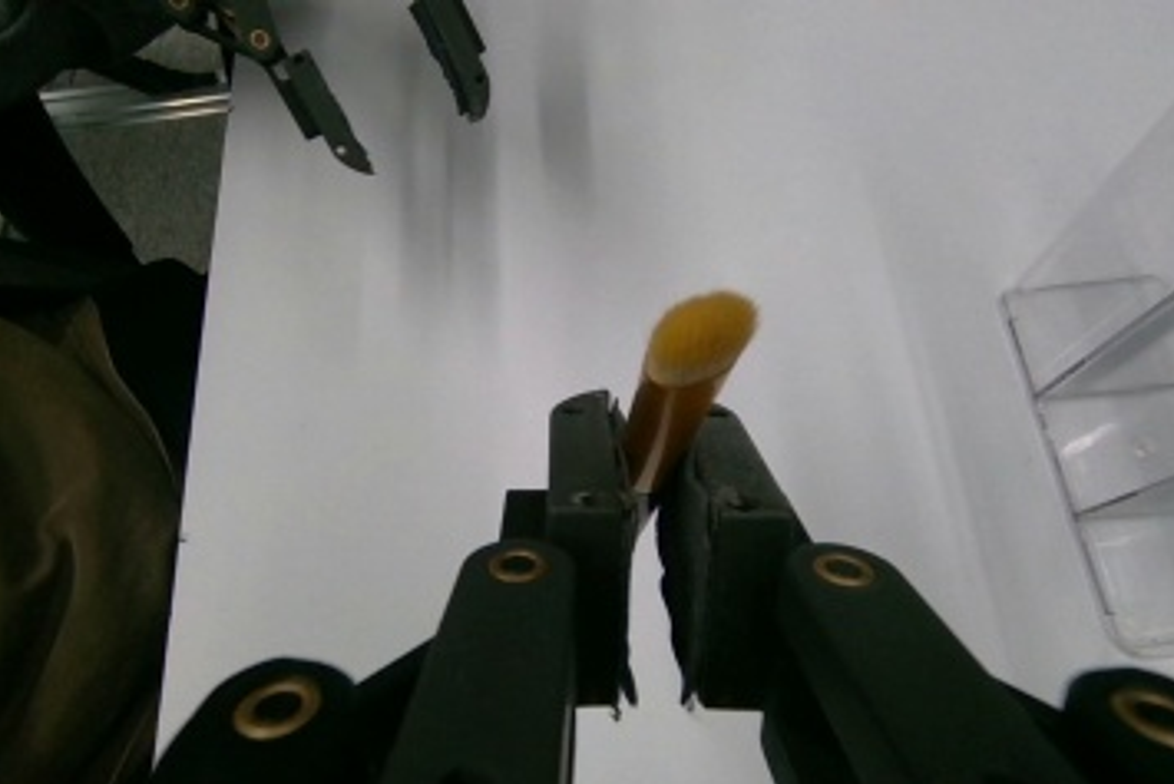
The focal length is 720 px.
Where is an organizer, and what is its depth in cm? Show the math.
Position in the image: (1135, 305)
Edges: (1134, 150), (1134, 650)
Size in pixels = 650 − 150 = 500 px
Actual size ≈ 14.4 cm
Distance = focal length × actual size / size in pixels = 720 × 14.4 / 500 = 20.7 cm
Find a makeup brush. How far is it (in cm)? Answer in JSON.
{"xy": [702, 332], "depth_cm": 7.5}
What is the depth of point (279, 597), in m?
0.25
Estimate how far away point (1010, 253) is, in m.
0.27
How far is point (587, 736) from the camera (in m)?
0.22
